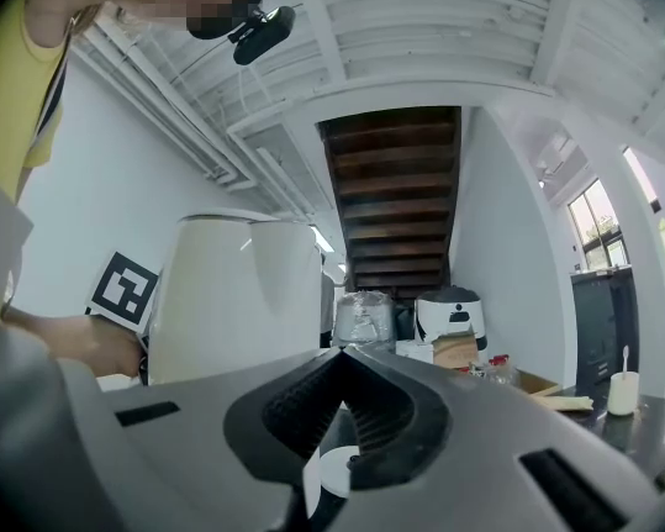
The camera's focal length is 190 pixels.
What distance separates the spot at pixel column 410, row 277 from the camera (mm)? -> 2586 mm.
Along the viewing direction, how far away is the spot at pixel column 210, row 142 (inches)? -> 58 in or so.
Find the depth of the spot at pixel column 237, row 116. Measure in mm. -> It's roughly 1470 mm from the lens.
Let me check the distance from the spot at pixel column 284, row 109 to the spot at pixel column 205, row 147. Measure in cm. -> Estimated: 96 cm.
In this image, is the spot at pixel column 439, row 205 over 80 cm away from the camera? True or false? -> True
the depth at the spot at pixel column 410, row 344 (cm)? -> That's 112 cm.
